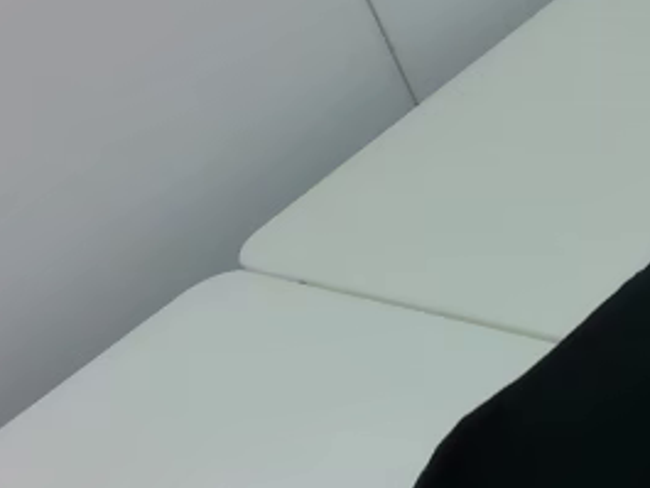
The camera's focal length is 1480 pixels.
Give me the range from the camera to the surface at [604, 123]. Measure in centimeters. Just the number.
74.4
Can you see the table?
yep
